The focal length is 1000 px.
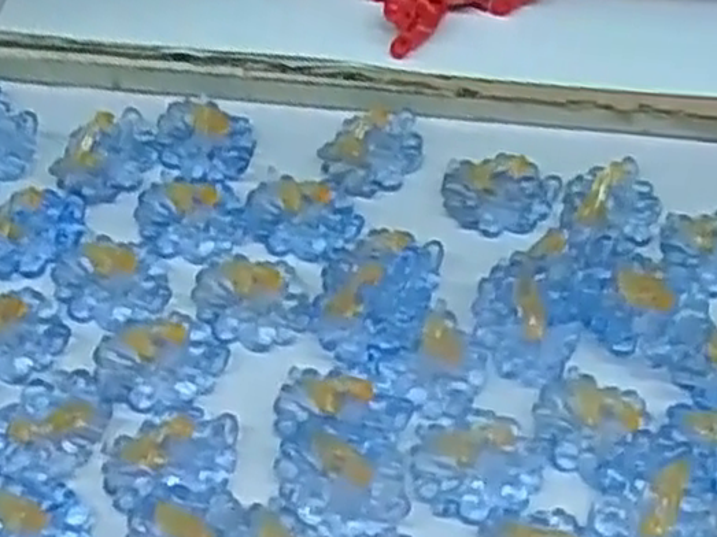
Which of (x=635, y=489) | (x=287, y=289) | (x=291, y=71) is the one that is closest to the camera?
(x=635, y=489)

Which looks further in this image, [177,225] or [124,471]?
[177,225]

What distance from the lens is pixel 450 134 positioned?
1.132 feet

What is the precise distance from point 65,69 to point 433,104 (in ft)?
0.43

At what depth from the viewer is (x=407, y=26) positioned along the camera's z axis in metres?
0.34

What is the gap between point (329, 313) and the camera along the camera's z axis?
293mm

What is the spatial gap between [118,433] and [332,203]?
10.0cm

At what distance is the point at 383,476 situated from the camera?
270 mm

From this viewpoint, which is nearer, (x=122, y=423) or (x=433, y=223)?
(x=122, y=423)

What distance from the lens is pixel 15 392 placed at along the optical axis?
29.3 centimetres

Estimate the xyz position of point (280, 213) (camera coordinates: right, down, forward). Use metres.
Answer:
(-0.025, -0.018, 0.325)

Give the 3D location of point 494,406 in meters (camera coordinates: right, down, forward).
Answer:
(0.039, 0.040, 0.286)

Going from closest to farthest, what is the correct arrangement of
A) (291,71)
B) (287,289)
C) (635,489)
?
1. (635,489)
2. (287,289)
3. (291,71)

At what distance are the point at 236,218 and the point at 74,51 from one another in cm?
9.0

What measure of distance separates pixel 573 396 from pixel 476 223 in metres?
0.07

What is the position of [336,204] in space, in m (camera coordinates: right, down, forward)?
(-0.007, -0.021, 0.326)

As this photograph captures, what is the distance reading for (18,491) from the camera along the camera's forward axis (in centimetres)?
27.3

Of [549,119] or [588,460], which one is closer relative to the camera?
[588,460]

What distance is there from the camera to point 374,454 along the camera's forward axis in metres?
0.27

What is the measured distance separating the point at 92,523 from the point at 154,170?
0.12 m

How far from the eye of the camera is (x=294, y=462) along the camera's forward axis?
275 millimetres

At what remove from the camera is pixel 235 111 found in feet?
1.14

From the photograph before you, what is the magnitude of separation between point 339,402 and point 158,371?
5.4cm
